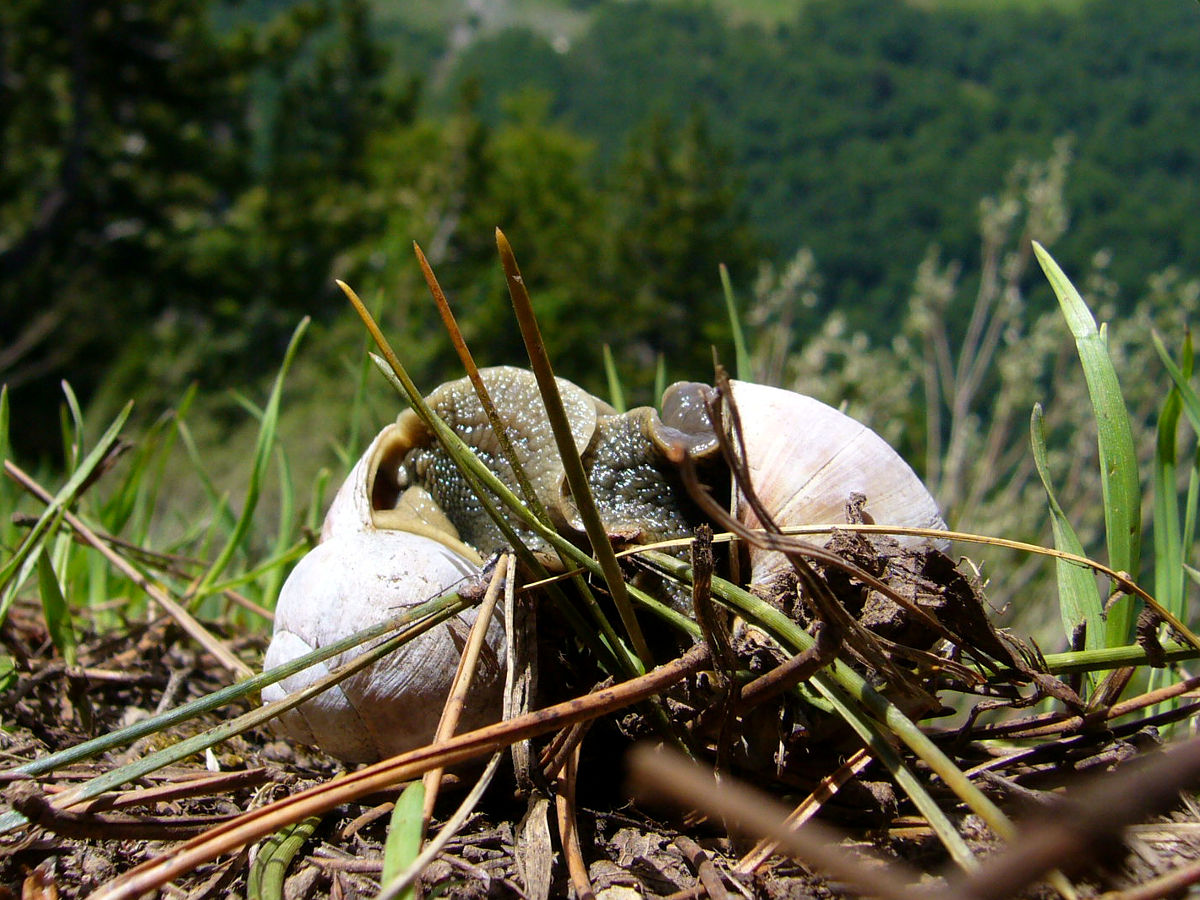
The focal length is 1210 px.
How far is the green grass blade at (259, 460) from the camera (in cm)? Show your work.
Edges: (308, 318), (194, 607)
Physical span ≈ 5.5 cm
Apparent span = sqrt((308 - 194)^2 + (607 - 318)^2) = 311 px
Depth = focal length * physical span / apparent span = 1210 * 5.5 / 311 = 21.4 cm
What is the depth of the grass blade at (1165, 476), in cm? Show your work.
Edges: (1185, 337), (1183, 619)
Physical span ≈ 4.4 cm
Apparent span = sqrt((1185 - 1183)^2 + (619 - 337)^2) = 282 px
Depth = focal length * physical span / apparent span = 1210 * 4.4 / 282 = 18.9 cm
